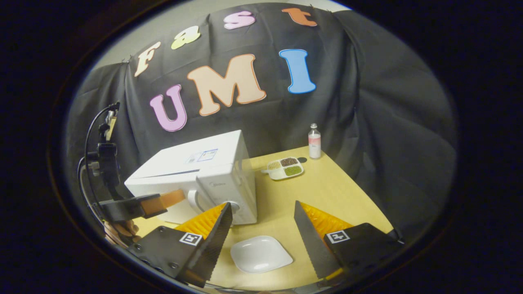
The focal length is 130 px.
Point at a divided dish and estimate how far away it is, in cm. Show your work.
Position in the image: (284, 168)
Endpoints: (266, 173), (301, 164)
Span in pixels = sqrt((301 - 266)^2 + (173 - 164)^2) = 36 px
Actual span ≈ 16.5 cm
Distance from the camera = focal length * actual span / span in pixels = 130 * 16.5 / 36 = 59.6 cm
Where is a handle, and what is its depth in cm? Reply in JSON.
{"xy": [192, 201], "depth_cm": 23.6}
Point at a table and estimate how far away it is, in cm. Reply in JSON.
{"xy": [326, 192], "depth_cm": 39.5}
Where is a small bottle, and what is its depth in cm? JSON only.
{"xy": [315, 141], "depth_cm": 54.3}
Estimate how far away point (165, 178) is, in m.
0.25
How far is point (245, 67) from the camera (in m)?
0.51
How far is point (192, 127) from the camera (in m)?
0.65
